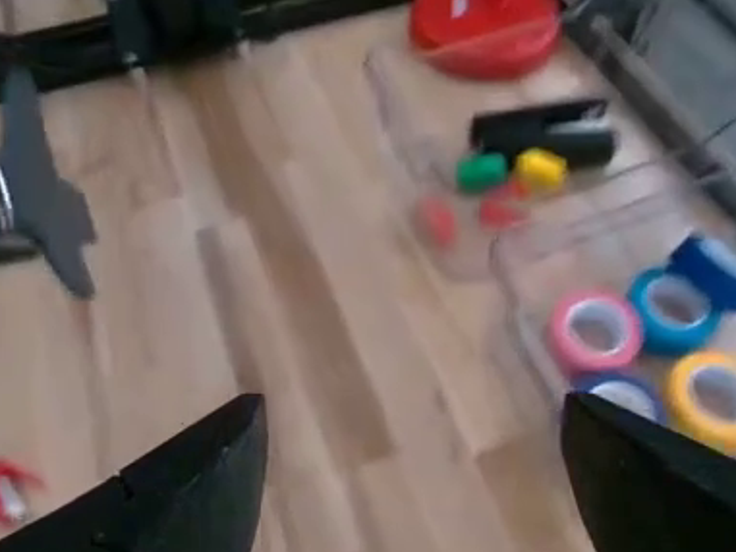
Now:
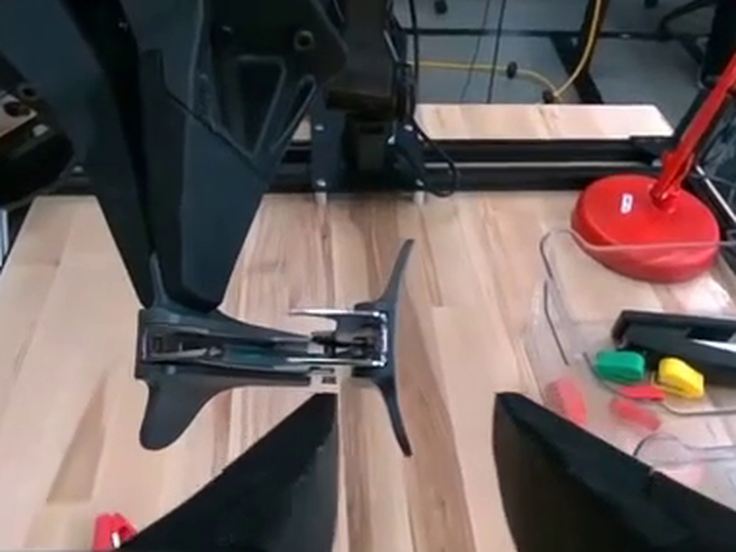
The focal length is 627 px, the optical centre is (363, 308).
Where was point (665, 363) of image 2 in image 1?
[524, 157]
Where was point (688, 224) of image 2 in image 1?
[523, 9]
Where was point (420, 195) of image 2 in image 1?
[244, 47]
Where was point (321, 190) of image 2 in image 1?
[135, 65]
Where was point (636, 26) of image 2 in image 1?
out of view
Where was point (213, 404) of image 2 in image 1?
[73, 323]
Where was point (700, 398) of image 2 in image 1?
[563, 182]
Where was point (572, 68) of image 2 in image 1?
out of view
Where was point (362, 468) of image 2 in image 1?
[244, 341]
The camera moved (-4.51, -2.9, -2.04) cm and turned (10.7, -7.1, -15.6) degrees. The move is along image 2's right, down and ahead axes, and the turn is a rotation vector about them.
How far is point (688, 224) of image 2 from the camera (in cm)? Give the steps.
In image 1: (523, 9)
Lens distortion: small
Corrected for the turn = (523, 9) rotated by (-10.7, 7.1, 15.6) degrees = (654, 193)
Parallax in x = 654 - 688 = -34 px
Pixels from centre = 654 - 363 = 291 px
Depth = (focal length * move right - pixels from centre * move ahead) / parallax = (627 * (-4.51) - 291 * (-2.04)) / (-34) = (-2827.77 - (-593.64)) / (-34) = -2234.13 / (-34) = 65.7 cm
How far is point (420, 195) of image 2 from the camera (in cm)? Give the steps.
In image 1: (244, 47)
Lens distortion: small
Corrected for the turn = (244, 47) rotated by (-10.7, 7.1, 15.6) degrees = (381, 166)
Parallax in x = 381 - 420 = -39 px
Pixels from centre = 381 - 363 = 18 px
Depth = (focal length * move right - pixels from centre * move ahead) / parallax = (627 * (-4.51) - 18 * (-2.04)) / (-39) = (-2827.77 - (-36.72)) / (-39) = -2791.05 / (-39) = 71.6 cm
